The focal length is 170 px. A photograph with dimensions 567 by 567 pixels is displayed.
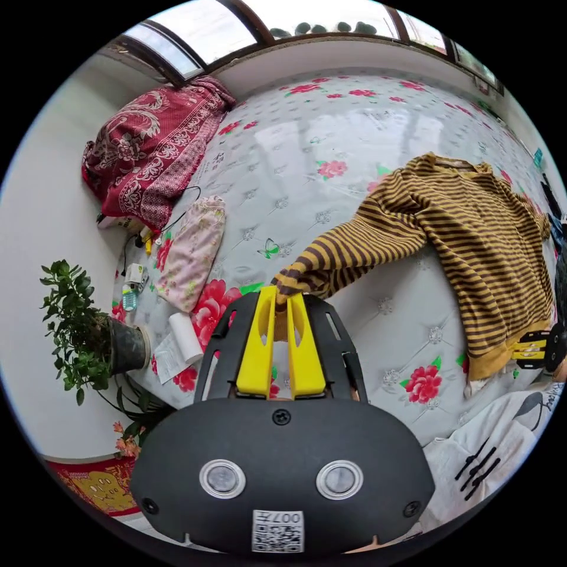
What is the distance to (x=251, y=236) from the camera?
0.365 metres

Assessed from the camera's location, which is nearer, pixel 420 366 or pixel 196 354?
pixel 420 366

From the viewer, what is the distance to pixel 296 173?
0.365 metres

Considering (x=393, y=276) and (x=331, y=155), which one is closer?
(x=393, y=276)

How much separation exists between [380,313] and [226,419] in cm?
27.5

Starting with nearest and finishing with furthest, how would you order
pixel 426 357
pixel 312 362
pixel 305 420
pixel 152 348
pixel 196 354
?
1. pixel 305 420
2. pixel 312 362
3. pixel 426 357
4. pixel 196 354
5. pixel 152 348

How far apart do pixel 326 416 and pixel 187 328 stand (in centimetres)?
39.0

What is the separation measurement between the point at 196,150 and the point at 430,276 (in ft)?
3.188

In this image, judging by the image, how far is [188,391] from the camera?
0.347 metres

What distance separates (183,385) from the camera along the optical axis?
356mm

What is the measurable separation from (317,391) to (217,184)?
1.994ft

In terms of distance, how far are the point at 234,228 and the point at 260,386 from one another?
0.396m

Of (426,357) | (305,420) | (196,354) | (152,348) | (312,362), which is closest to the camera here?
(305,420)

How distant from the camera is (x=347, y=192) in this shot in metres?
0.312

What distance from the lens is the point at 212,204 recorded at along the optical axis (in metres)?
0.362

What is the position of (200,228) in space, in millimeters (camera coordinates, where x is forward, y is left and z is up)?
(362, 212, 146)

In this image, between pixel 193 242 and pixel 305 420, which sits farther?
pixel 193 242

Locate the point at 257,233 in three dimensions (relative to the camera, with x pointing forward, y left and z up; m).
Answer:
(0.361, 0.065, 0.124)

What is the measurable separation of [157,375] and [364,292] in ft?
2.093

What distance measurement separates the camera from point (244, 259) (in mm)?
358

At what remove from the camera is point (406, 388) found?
20.8 cm

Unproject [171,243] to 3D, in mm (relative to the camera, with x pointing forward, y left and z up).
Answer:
(480, 397, 156)

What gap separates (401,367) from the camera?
0.220m
